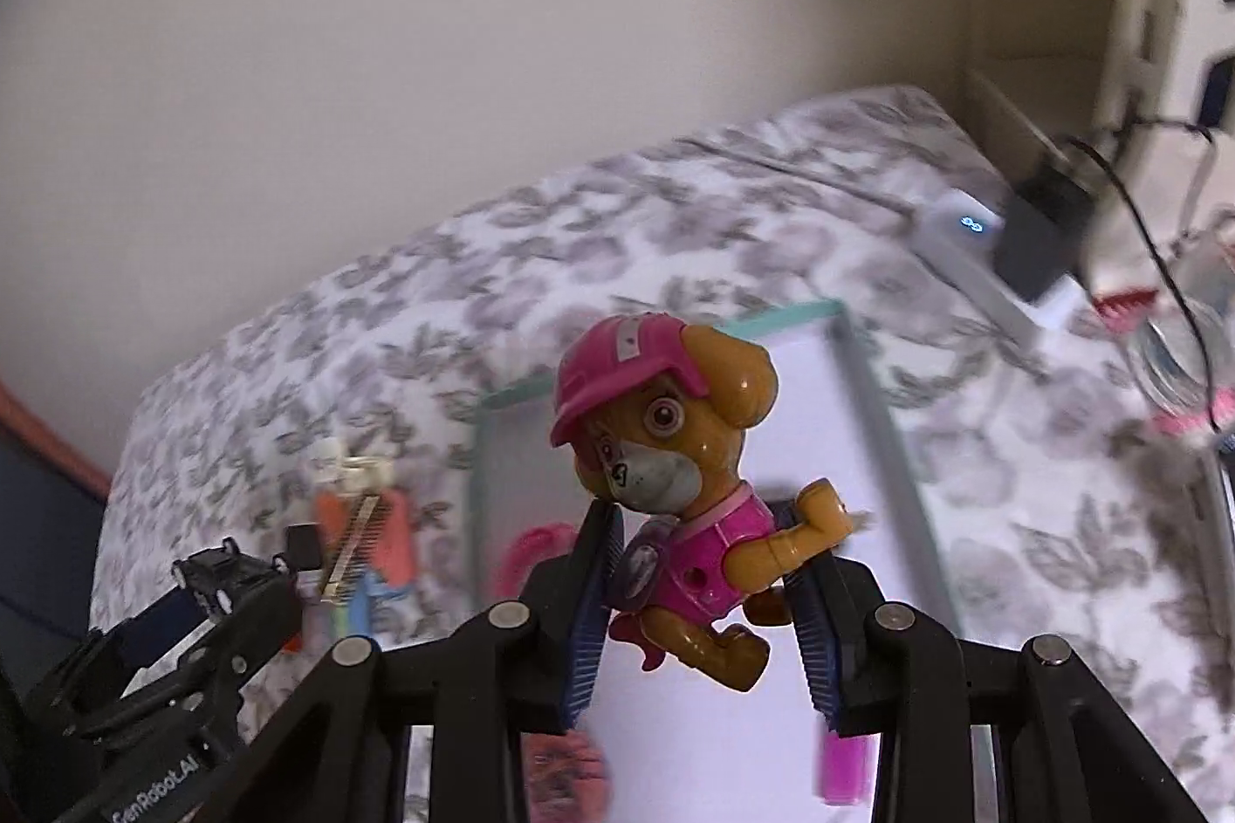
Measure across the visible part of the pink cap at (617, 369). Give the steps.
True size ≈ 2.6 cm
Opposite edges: (554, 391), (684, 347)
Size in the image = √((684 − 554)² + (391 − 347)²) = 137 px
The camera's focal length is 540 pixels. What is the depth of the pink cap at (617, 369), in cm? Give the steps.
Depth = focal length × true size / size in the image = 540 × 2.6 / 137 = 10.2 cm
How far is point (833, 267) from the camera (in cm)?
34.6
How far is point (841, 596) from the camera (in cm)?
8.4
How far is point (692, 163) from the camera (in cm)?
44.0
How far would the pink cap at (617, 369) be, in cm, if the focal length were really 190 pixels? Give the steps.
Depth = focal length × true size / size in the image = 190 × 2.6 / 137 = 3.6 cm
